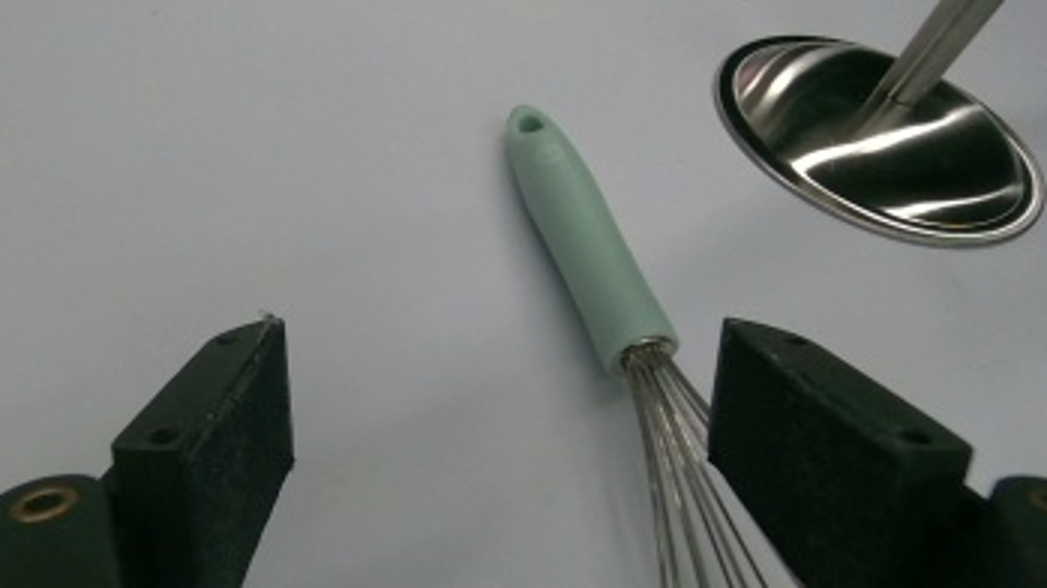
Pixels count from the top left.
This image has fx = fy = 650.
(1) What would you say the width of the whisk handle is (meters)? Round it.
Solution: 0.02
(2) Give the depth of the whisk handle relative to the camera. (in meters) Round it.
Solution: 0.19
